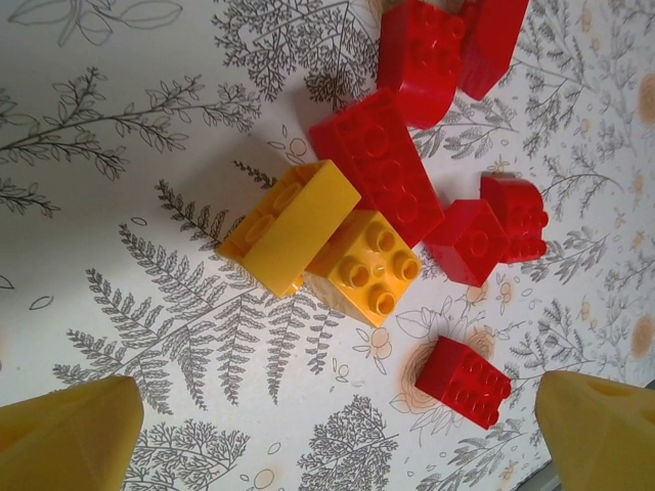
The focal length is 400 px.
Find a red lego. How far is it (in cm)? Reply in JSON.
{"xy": [457, 377], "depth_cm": 20.2}
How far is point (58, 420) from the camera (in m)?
0.07
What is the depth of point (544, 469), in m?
0.29
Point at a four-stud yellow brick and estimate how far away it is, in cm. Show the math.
Pixel: (278, 239)
Opposite edges: (252, 274), (342, 174)
Size in pixels = sqrt((342 - 252)^2 + (274 - 174)^2) = 135 px
True size: about 4.7 cm
Distance = focal length * true size / size in pixels = 400 * 4.7 / 135 = 13.9 cm
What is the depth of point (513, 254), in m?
0.21
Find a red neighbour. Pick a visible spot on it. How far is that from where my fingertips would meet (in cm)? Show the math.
Where the fingertips would meet: pixel (338, 392), depth: about 9.4 cm
Red neighbour: pixel (422, 36), depth: about 16.8 cm
Ahead = object depth - fingertip depth = 16.8 - 9.4 = 7.4 cm
Right of the fingertips: about 3.7 cm
Down from the fingertips: about -12.4 cm
Straight-line distance = sqrt(ahead^2 + right^2 + down^2) = sqrt(7.4^2 + 3.7^2 + (-12.4)^2) = 14.9 cm
